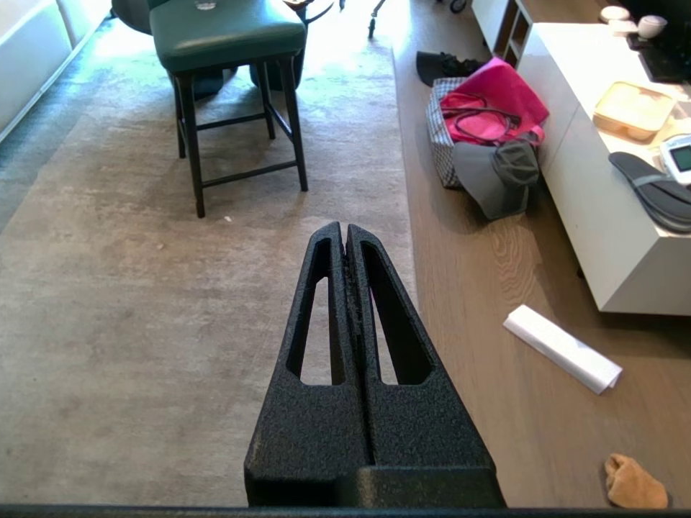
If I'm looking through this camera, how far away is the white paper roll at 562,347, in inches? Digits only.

52.7

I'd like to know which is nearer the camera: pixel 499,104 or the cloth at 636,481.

cloth at 636,481

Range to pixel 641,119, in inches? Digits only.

54.1

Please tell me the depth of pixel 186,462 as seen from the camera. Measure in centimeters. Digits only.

108.1

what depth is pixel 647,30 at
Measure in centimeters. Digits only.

173.7

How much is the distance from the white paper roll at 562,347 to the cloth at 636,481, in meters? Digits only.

0.359

